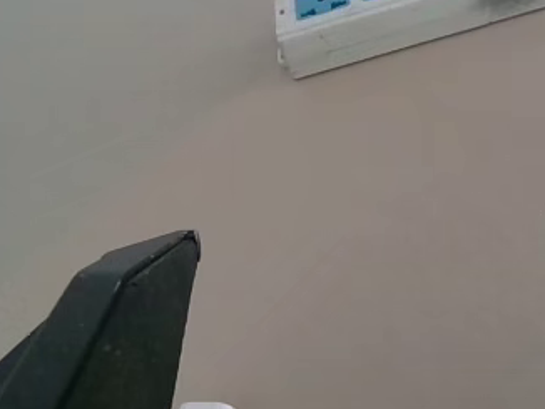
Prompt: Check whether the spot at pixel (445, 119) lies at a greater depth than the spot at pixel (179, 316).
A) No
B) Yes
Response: B) Yes

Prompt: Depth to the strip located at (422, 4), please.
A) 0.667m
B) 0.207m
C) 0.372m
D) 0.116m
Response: C) 0.372m

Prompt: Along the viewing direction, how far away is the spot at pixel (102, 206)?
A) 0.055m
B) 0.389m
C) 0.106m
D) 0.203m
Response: B) 0.389m

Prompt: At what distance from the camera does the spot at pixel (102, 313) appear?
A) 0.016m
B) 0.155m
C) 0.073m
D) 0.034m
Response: C) 0.073m

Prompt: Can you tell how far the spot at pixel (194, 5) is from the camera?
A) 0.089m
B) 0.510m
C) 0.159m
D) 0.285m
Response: B) 0.510m

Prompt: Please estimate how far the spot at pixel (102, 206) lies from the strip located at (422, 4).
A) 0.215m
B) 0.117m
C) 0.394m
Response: A) 0.215m

